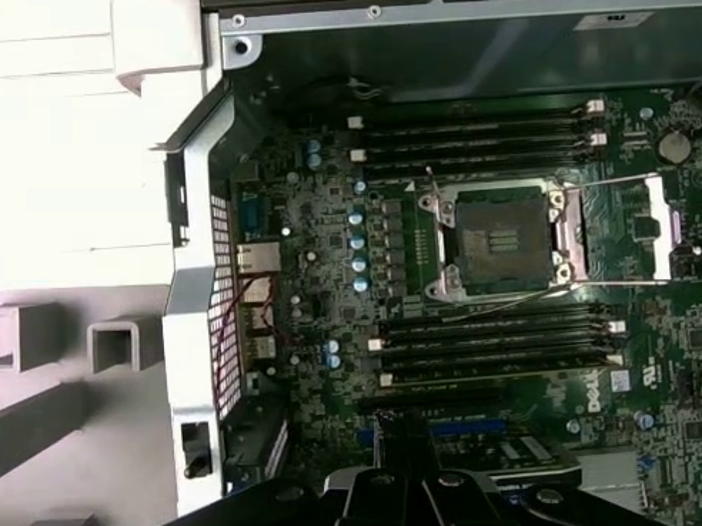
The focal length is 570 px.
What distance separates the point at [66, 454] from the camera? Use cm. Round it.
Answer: Maybe 37 centimeters.
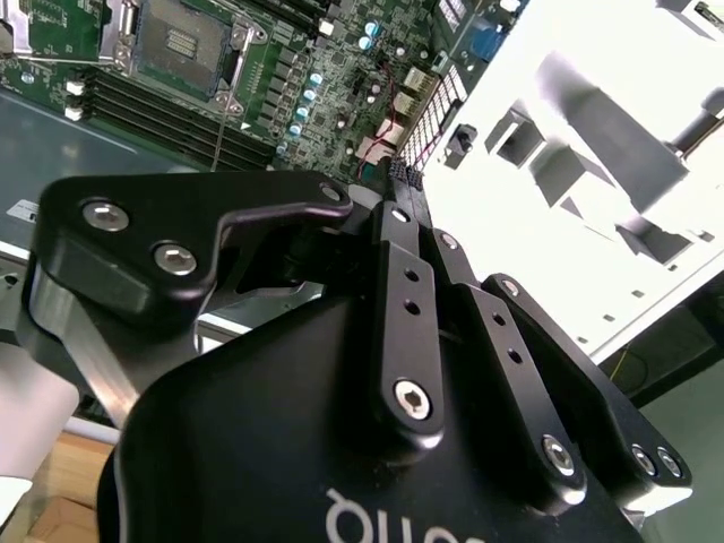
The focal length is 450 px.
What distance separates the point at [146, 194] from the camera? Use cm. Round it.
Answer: Maybe 8 centimeters.
